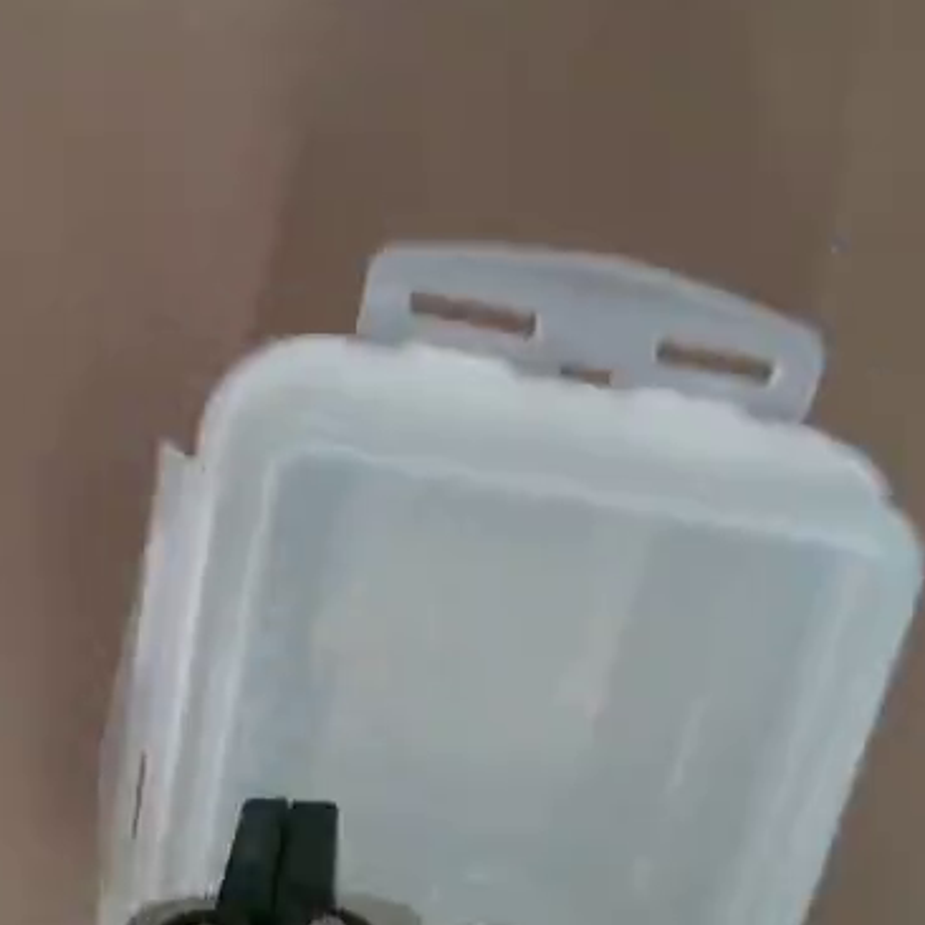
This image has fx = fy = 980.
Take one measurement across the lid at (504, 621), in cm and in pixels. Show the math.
Actual size ≈ 16.5 cm
Edges: (152, 556), (883, 691)
Size in the image = √((883 - 152)² + (691 - 556)²) = 743 px
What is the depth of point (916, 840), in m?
0.361
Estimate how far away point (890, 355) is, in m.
0.313
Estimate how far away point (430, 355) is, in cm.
20.4
